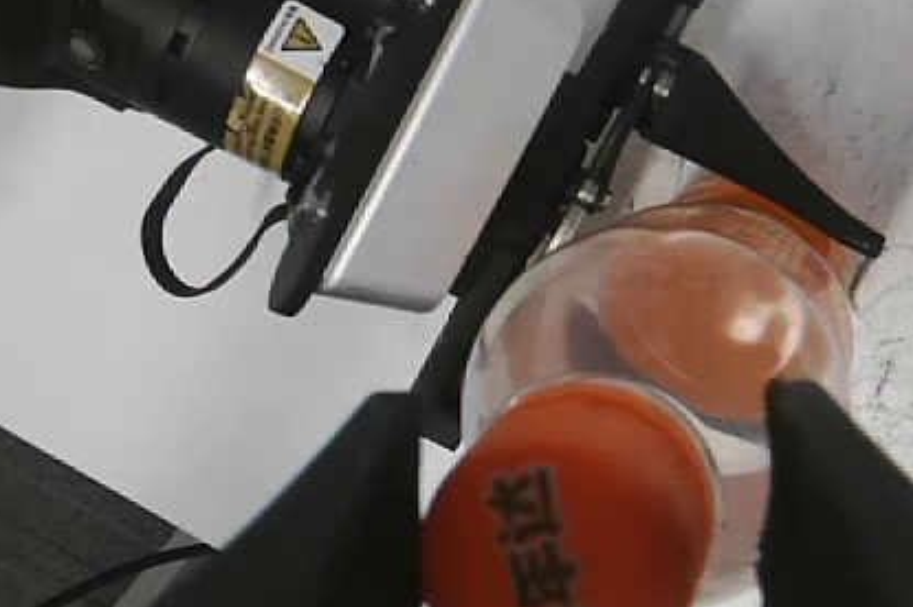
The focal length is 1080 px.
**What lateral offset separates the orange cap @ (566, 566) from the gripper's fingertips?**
Left: 0.1 inches

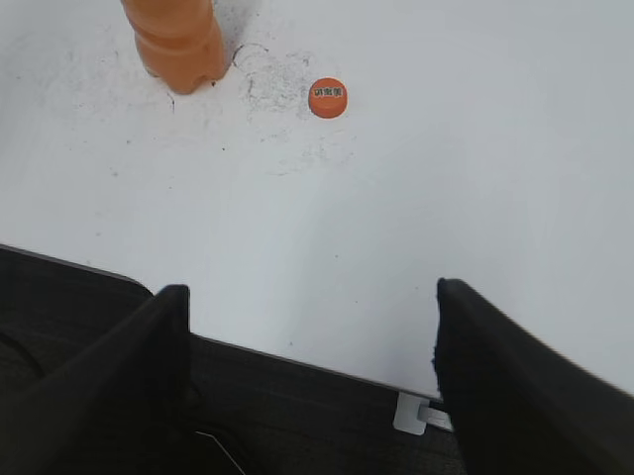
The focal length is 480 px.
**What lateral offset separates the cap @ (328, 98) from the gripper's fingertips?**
Right: 0.6 inches

